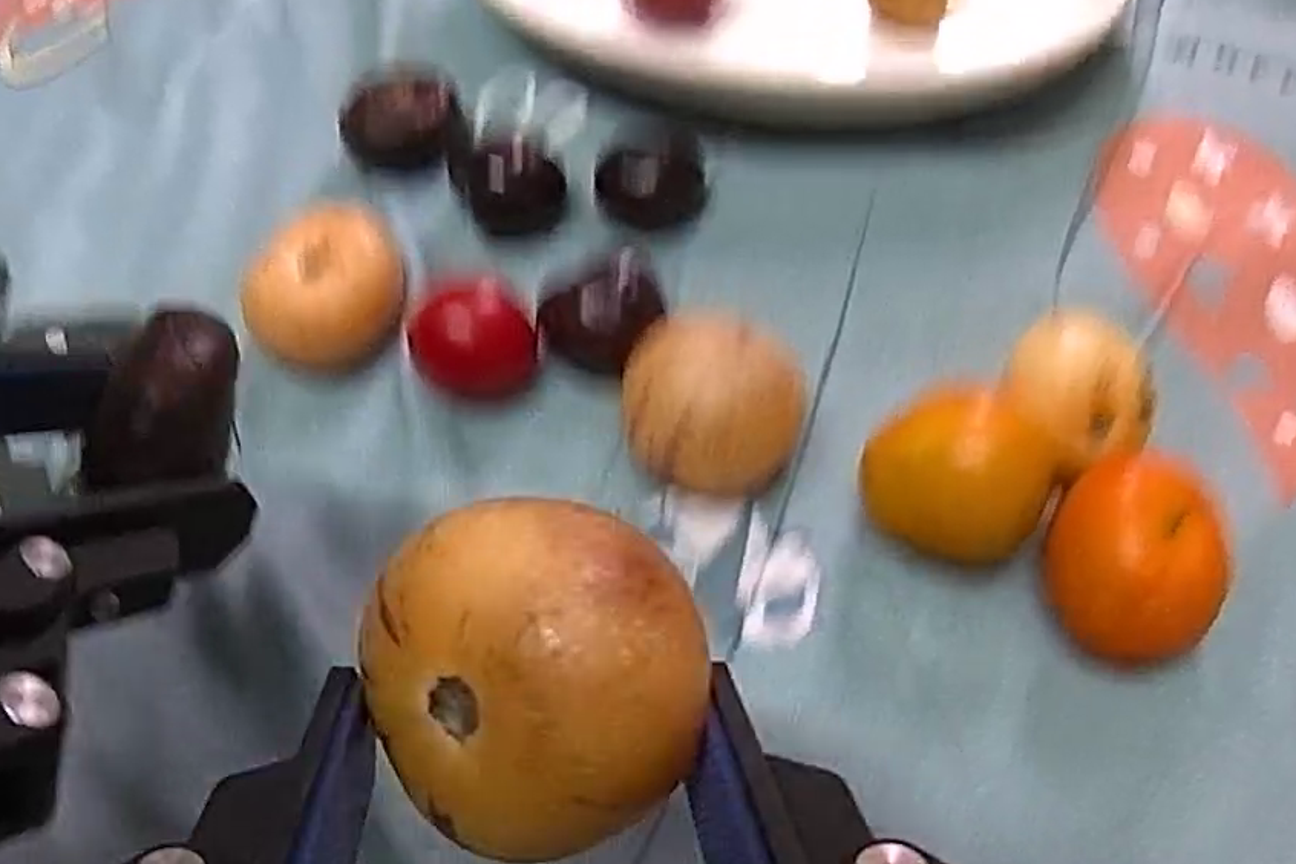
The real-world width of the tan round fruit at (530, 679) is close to 4.1 cm.
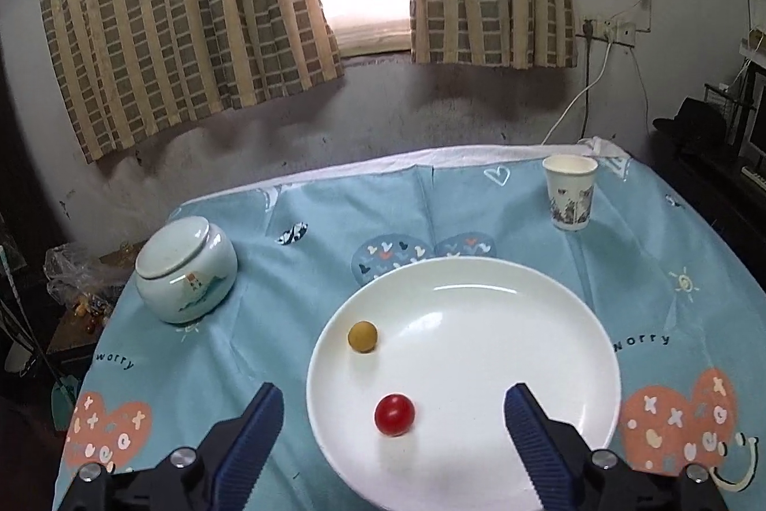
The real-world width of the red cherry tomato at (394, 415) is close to 3.0 cm.
